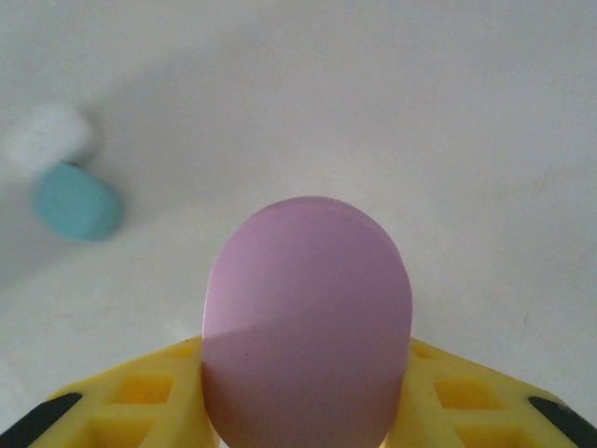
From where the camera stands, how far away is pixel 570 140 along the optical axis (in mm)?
183

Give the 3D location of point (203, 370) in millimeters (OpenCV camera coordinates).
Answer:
(-19, 30, 74)

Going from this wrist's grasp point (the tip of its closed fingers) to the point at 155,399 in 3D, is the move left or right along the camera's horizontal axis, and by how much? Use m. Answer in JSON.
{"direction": "left", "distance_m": 0.029}

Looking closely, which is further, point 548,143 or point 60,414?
point 548,143

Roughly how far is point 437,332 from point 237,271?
14.4cm

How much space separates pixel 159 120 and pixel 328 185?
0.13m

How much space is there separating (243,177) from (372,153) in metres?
0.08

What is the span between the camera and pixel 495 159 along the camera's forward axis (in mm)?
190

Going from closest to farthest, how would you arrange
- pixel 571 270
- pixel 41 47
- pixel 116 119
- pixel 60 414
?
pixel 60 414, pixel 571 270, pixel 116 119, pixel 41 47

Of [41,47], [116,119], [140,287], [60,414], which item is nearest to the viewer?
[60,414]

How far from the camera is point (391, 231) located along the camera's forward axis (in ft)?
0.64

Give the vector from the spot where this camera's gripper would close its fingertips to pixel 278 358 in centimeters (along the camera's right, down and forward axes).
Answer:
(-0.5, -0.8, -2.5)

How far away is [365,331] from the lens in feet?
0.22

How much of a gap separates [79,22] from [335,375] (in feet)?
1.15

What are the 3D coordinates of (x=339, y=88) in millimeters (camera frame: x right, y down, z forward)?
(26, -82, 222)

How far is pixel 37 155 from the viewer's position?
0.25m

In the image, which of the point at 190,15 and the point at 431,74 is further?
the point at 190,15

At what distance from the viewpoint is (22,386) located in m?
0.24

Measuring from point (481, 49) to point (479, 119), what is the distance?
43 millimetres

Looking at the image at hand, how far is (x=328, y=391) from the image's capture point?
68 millimetres

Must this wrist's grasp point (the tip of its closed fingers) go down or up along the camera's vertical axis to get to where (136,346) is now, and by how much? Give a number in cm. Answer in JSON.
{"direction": "down", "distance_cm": 4.1}

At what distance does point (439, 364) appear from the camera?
7.4cm

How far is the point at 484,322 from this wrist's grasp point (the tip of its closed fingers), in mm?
122

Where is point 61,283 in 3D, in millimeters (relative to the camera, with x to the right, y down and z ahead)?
(-158, 41, 245)

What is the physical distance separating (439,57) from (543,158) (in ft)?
0.26

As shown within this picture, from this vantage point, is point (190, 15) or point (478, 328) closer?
point (478, 328)

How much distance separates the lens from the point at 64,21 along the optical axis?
30.0cm
